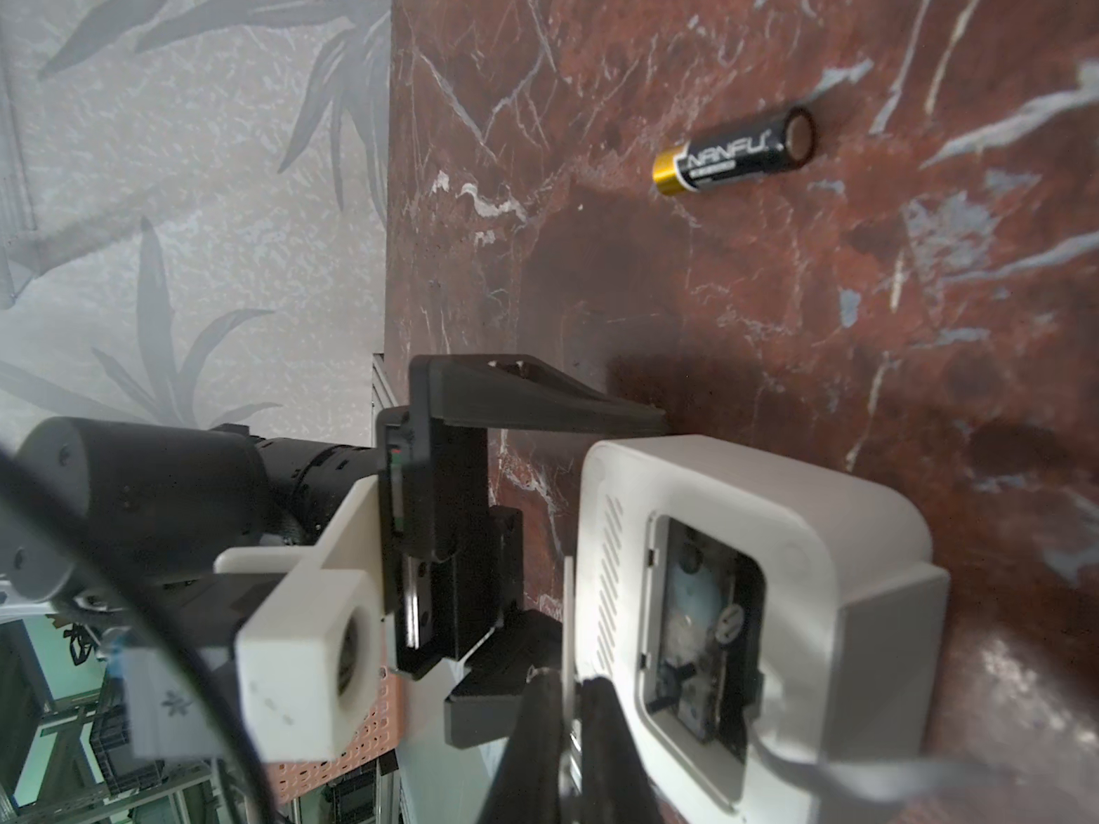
1. Setting something down next to the battery at pixel x=762, y=144 but not between the battery at pixel x=762, y=144 and the marble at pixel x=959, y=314, which side of the battery at pixel x=762, y=144 should it go, left or right?
a: left
b: right
a
2. Setting something down next to the battery at pixel x=762, y=144 but not between the battery at pixel x=762, y=144 and the marble, which side of the battery at pixel x=762, y=144 should it go, right or left?
a: left
b: right
a
